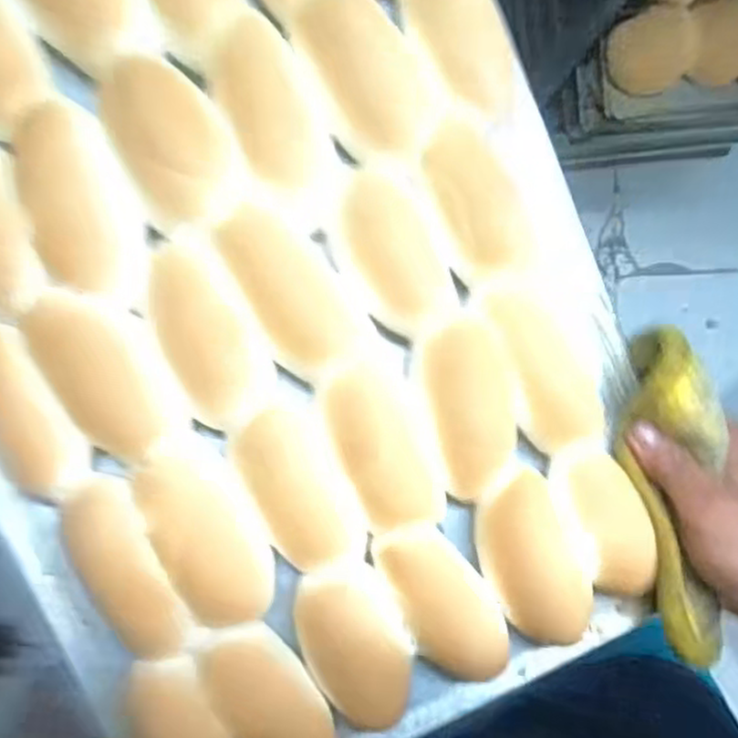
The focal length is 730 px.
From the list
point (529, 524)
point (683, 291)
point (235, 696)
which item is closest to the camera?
point (235, 696)

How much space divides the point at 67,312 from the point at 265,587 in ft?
0.507

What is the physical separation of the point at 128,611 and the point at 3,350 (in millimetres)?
129

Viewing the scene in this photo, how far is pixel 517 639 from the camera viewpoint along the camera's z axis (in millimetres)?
381

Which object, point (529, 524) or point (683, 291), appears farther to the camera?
point (683, 291)

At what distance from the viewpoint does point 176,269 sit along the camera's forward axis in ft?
1.127

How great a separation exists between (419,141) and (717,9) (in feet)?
1.906

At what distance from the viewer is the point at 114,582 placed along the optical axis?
0.335 metres

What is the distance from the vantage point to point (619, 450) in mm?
386

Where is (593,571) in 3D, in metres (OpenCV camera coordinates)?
(0.115, 0.106, 0.355)

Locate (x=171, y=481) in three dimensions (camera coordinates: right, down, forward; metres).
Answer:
(-0.088, 0.054, 0.329)

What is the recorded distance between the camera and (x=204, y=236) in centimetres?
34.8

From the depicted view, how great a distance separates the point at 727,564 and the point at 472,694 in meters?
0.150

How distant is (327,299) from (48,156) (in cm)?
13.4

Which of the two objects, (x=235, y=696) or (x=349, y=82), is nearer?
(x=235, y=696)

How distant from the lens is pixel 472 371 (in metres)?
0.359

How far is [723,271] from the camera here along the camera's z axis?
1209 mm

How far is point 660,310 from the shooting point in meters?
1.238

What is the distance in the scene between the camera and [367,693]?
1.153ft

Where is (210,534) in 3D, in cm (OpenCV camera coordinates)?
(-7.3, 8.0, 33.5)

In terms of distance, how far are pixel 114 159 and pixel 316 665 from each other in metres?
0.256

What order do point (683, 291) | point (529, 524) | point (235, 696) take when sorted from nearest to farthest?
point (235, 696)
point (529, 524)
point (683, 291)
